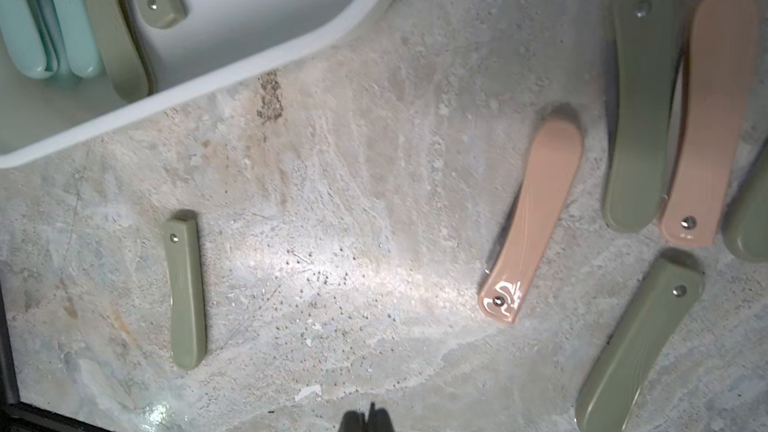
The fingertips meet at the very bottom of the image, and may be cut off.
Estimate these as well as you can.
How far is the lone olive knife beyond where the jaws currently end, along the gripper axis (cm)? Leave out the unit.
13.0
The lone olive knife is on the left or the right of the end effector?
left
